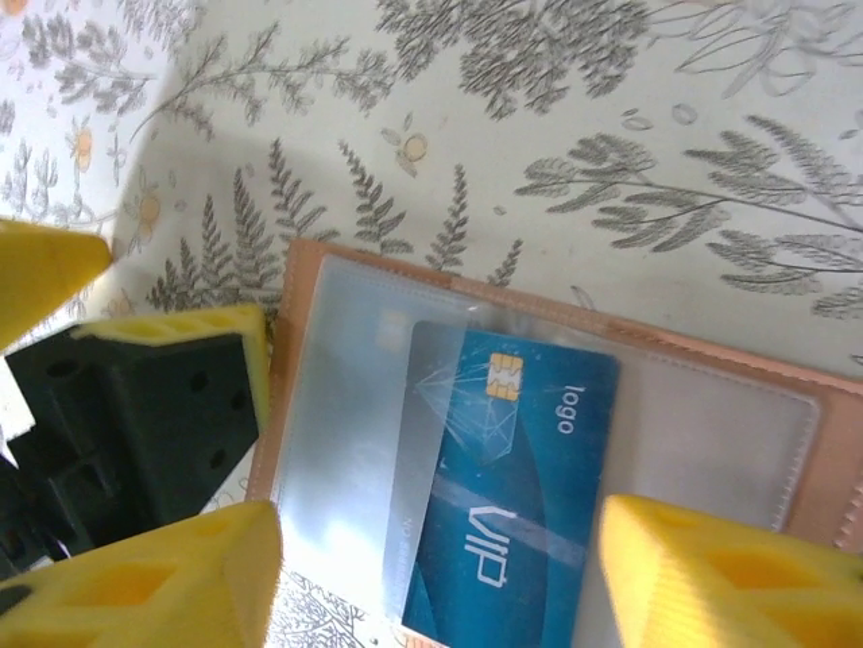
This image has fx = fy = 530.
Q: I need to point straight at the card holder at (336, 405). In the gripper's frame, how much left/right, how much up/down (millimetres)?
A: You'd move 33 mm to the left and 24 mm down.
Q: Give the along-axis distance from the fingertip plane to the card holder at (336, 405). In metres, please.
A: 0.074 m from the fingertips.
